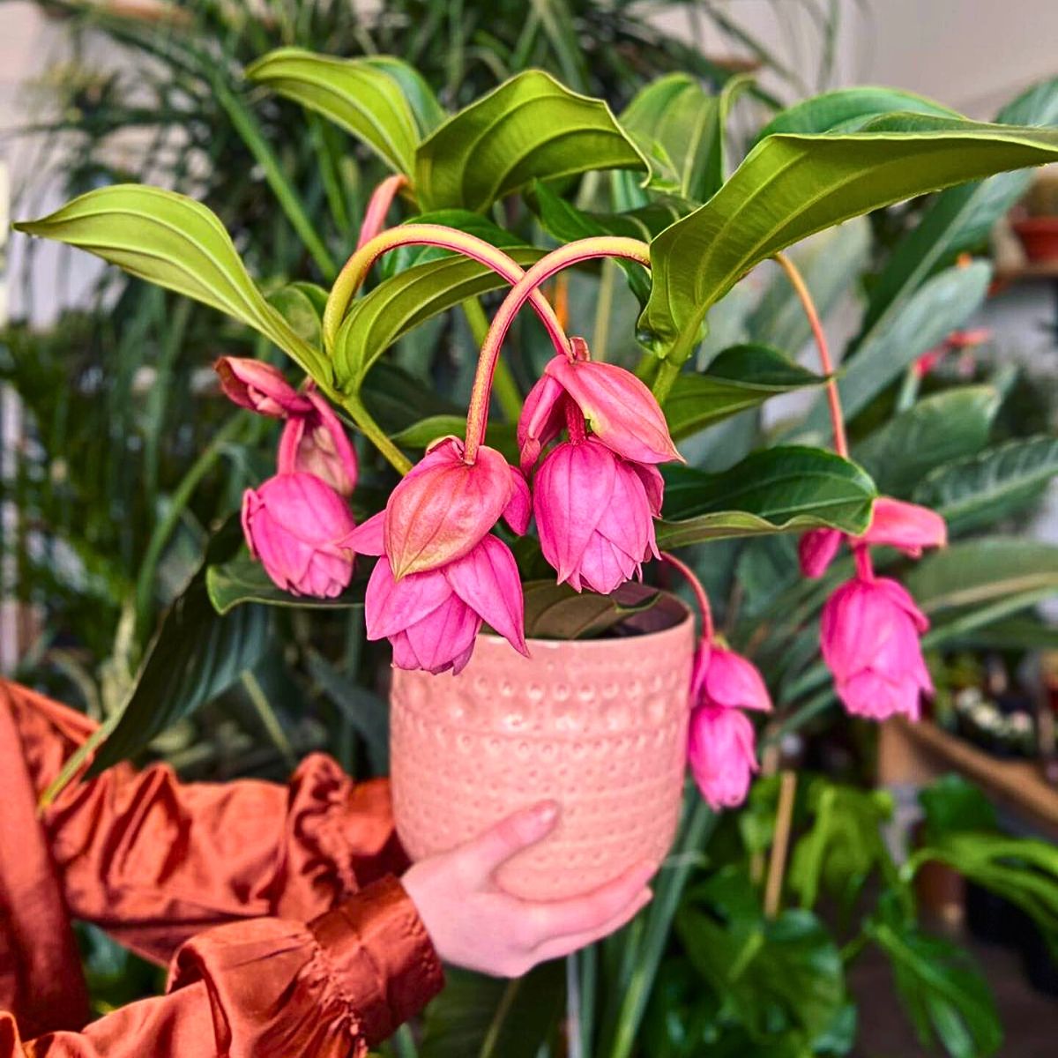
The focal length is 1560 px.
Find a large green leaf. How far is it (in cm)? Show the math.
Location: (171, 254)
Endpoints: (74, 199), (319, 361)
Apparent size = sqrt((319 - 74)**2 + (361 - 199)**2) = 294 px
Real size ~ 17.0 cm
Distance from the camera = focal length * real size / apparent size = 1560 * 17.0 / 294 = 90.2 cm
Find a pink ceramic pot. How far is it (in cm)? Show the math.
Location: (549, 751)
Endpoints: (392, 793), (689, 711)
Apparent size = sqrt((689 - 392)**2 + (793 - 711)**2) = 308 px
Real size ~ 20.8 cm
Distance from the camera = focal length * real size / apparent size = 1560 * 20.8 / 308 = 105.4 cm
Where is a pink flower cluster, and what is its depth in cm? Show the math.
Location: (301, 483)
Endpoints: (269, 365), (322, 596)
Apparent size = sqrt((322 - 269)**2 + (596 - 365)**2) = 237 px
Real size ~ 14.7 cm
Distance from the camera = focal length * real size / apparent size = 1560 * 14.7 / 237 = 96.8 cm
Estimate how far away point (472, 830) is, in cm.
108.0
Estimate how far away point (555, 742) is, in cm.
103.9
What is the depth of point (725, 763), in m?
1.110
